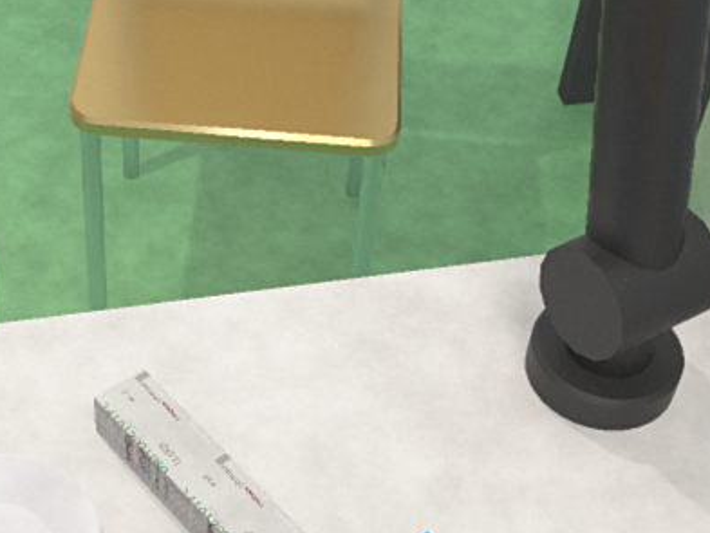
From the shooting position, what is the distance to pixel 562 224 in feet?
8.443

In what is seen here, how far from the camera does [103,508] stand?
1022 millimetres

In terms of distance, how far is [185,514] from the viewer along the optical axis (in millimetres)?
1005

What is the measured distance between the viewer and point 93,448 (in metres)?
1.056

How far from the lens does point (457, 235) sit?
2533mm

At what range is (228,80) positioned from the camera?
2.038 metres

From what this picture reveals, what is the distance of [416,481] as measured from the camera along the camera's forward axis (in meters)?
1.064

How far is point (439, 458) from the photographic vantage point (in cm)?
108.1
